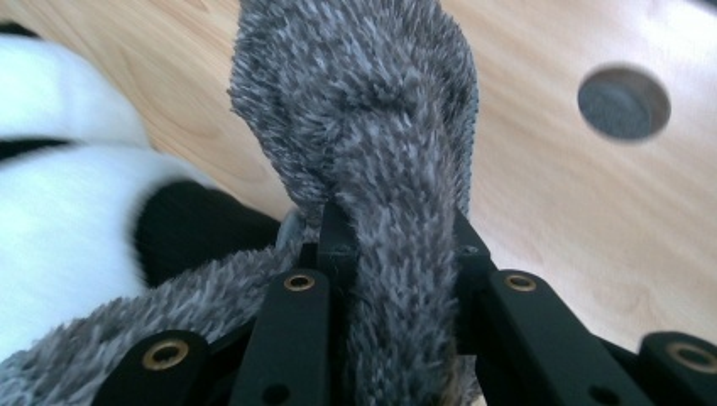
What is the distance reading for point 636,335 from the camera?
17.8cm

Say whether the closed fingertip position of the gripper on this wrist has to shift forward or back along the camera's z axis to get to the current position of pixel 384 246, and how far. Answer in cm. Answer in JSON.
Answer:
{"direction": "back", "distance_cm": 3.5}

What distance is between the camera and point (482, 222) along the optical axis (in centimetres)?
19.7

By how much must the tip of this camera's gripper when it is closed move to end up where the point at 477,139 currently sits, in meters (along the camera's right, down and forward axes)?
(0.060, -0.045, 0.097)

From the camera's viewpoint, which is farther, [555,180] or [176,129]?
[176,129]

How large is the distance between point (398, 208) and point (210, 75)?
202 millimetres

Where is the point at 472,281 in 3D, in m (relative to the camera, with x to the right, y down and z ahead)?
(0.025, 0.017, 0.079)

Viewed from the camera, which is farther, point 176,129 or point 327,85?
point 176,129

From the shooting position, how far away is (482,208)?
199mm

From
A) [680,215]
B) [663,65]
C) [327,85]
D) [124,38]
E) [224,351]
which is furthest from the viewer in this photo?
[124,38]

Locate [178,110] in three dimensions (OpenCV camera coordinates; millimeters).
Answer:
(-111, -58, 228)

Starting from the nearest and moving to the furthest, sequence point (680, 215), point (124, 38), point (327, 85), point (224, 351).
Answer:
1. point (224, 351)
2. point (327, 85)
3. point (680, 215)
4. point (124, 38)

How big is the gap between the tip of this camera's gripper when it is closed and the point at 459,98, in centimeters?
5.2

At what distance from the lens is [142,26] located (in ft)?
0.809

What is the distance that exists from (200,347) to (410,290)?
0.040 meters

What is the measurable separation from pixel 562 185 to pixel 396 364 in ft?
0.560

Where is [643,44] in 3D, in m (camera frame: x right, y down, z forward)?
(0.171, -0.095, 0.217)

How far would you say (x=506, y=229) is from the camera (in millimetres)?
196

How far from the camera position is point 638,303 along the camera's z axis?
0.597 feet

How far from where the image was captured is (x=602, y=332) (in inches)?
7.07

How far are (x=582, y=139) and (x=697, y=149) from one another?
60mm

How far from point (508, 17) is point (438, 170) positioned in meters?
0.197

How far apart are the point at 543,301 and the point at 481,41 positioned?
7.94 inches

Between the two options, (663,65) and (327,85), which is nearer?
(327,85)

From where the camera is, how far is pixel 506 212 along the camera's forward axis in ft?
0.649

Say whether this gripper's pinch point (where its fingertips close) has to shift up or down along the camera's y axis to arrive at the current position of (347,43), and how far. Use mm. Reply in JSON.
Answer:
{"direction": "up", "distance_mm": 47}

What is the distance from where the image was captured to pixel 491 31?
0.226 m
